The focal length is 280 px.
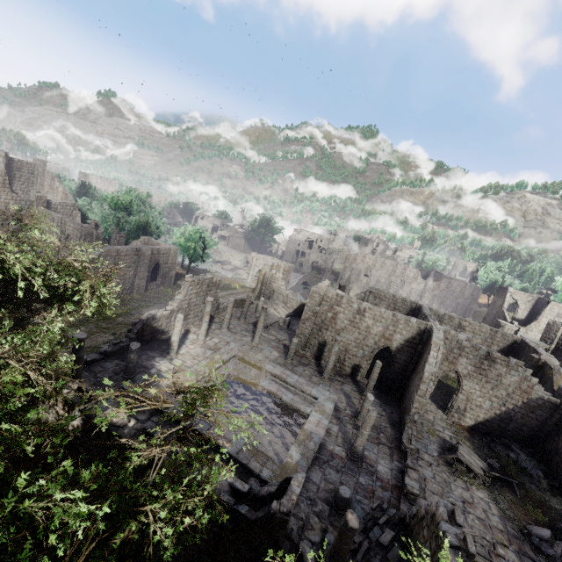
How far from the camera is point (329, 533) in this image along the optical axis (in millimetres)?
11891

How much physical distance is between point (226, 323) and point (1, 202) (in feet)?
114

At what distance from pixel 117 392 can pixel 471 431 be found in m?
26.9

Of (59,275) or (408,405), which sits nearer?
(59,275)

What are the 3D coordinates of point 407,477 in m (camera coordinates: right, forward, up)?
(6.83, 15.12, -10.56)

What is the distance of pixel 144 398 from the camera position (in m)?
5.12

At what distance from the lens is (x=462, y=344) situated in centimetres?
2197

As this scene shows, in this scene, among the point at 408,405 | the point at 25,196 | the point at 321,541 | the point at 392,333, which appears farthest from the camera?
the point at 25,196

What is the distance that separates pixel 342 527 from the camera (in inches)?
364

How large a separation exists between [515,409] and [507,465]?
442 centimetres

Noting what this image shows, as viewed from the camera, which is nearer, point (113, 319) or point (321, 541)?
point (321, 541)

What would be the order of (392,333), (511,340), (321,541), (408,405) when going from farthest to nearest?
(511,340)
(392,333)
(408,405)
(321,541)

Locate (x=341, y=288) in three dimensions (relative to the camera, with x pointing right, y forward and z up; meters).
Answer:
(8.23, 38.44, -1.02)

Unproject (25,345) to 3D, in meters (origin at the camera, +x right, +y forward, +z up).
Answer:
(-6.42, 7.04, -1.62)

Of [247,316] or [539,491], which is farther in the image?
[247,316]

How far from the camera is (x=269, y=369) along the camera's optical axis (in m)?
22.1

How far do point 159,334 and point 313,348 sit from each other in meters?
13.8

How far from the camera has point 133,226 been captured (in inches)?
1687

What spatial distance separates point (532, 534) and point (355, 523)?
41.9 ft

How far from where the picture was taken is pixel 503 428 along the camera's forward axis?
70.9 feet

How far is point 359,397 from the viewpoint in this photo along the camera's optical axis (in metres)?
22.6

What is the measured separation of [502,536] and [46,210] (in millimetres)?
55093

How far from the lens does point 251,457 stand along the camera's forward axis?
13969 mm
